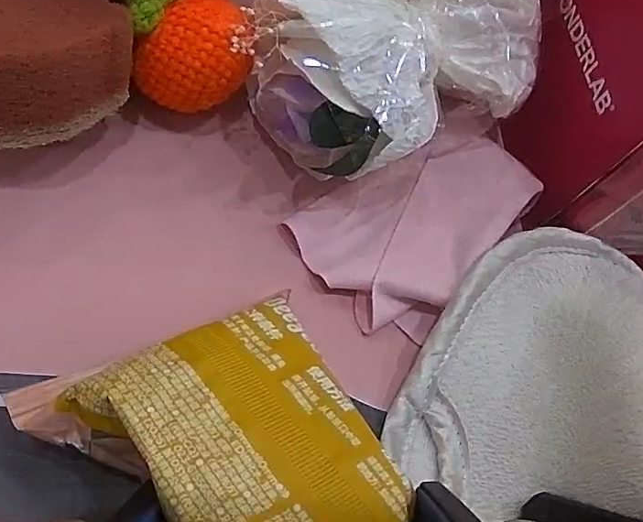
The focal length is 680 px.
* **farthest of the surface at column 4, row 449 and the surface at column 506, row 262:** surface at column 506, row 262
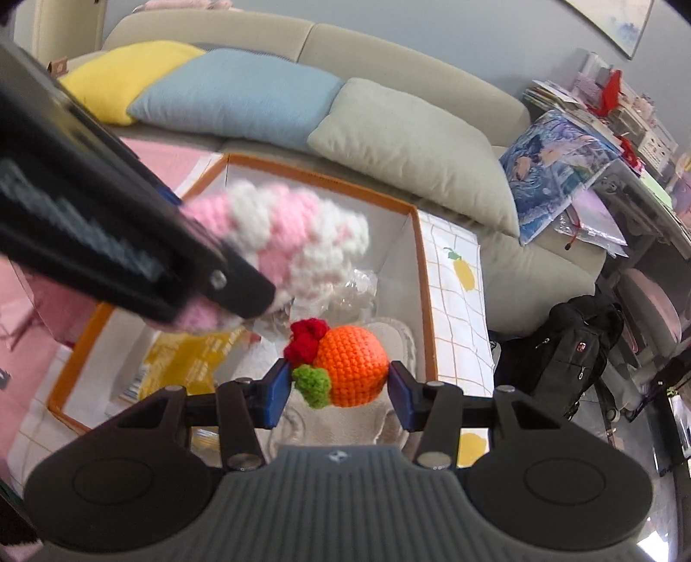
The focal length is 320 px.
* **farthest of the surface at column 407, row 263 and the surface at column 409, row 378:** surface at column 407, row 263
